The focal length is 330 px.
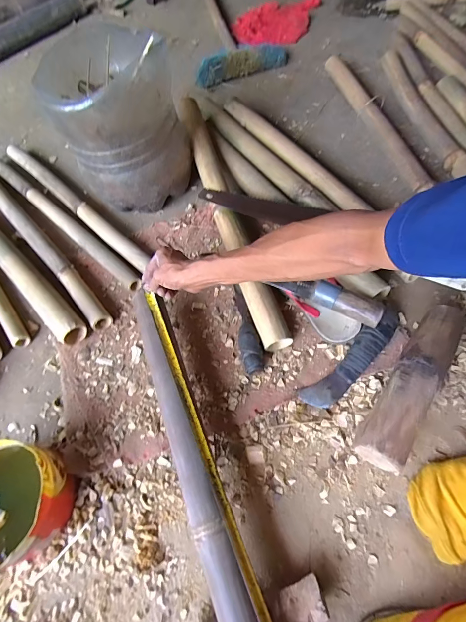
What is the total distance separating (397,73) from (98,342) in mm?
955

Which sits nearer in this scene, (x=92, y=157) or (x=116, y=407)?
(x=116, y=407)

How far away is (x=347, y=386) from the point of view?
1.683 ft

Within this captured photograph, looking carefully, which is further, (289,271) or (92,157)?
(92,157)

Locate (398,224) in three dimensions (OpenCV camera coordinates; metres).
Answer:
(0.131, -0.068, 0.260)

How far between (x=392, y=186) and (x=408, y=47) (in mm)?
506

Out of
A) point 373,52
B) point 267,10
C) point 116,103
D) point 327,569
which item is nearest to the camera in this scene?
point 327,569

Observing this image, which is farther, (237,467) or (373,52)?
(373,52)

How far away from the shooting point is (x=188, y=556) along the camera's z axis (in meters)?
0.45

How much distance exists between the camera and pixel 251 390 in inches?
20.97

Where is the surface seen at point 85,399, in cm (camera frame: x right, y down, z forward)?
(-24.6, 14.7, 54.9)

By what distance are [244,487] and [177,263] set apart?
0.34m

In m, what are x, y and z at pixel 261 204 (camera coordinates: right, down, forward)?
(0.055, -0.203, 0.630)

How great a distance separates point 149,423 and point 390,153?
73.3cm

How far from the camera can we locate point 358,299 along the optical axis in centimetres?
50.7

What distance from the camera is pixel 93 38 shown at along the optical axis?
0.62 m

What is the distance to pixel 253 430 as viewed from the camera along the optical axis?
0.51m

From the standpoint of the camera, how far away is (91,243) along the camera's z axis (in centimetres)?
69.4

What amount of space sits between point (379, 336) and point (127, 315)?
0.44 meters

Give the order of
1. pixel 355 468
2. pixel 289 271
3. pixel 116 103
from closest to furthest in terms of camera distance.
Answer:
1. pixel 289 271
2. pixel 355 468
3. pixel 116 103

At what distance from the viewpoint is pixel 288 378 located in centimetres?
53.3

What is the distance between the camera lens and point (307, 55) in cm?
99.3

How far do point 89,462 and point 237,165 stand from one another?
2.067 feet
